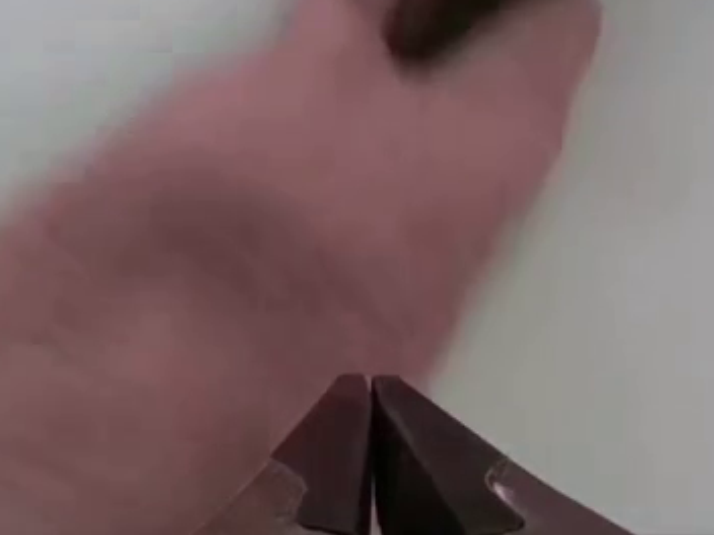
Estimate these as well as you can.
Input: Compute the depth of pixel (x=386, y=69) in camera coordinates. Answer in m. Just the number.
Output: 0.202
Input: Does the camera see pixel (x=570, y=286) at a greater distance than pixel (x=650, y=513)? Answer yes or no.
Output: Yes.
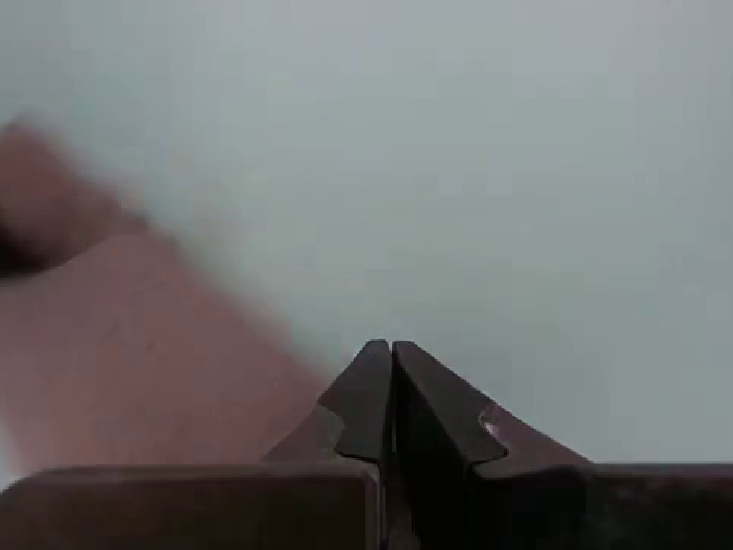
Input: Compute the depth of pixel (x=475, y=139) in camera coordinates. Answer in m. Just the number.
Output: 0.220
